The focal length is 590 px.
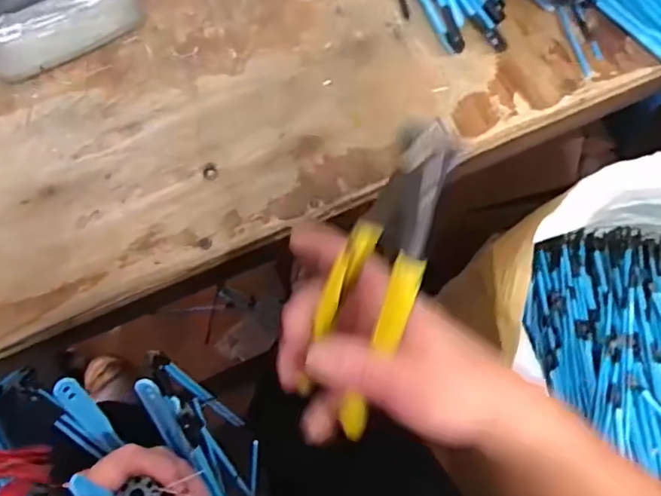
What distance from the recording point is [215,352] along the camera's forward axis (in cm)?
123.9

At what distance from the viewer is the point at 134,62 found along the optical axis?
0.43 meters

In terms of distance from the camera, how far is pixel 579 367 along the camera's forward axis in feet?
2.05

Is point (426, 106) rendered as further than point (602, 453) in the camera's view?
Yes

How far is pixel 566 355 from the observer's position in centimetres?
63.0

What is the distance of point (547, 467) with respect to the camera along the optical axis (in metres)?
0.28

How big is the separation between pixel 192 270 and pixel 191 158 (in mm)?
81

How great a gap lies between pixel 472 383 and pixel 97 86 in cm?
33.5

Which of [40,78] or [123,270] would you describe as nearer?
[123,270]

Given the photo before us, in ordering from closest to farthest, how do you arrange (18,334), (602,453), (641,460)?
1. (602,453)
2. (18,334)
3. (641,460)

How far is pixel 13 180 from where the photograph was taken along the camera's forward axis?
397 millimetres

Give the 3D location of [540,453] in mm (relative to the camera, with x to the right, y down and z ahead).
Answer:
(102, 100, 286)

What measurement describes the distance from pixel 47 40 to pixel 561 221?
46.6 centimetres

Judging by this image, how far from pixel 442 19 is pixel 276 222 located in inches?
7.43

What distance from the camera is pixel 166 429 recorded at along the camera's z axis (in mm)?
325

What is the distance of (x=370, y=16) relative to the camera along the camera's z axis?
446mm

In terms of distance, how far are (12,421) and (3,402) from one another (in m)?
0.05

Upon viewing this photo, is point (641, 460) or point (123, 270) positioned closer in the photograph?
point (123, 270)

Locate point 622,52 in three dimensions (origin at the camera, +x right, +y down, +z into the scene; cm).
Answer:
(20.9, -14.0, 42.2)

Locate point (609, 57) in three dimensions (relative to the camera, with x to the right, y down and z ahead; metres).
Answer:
(0.200, -0.136, 0.422)

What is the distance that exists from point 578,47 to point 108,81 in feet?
1.12

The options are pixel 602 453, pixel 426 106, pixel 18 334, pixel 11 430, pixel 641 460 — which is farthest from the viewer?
pixel 11 430

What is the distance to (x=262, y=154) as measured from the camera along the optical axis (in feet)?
1.32
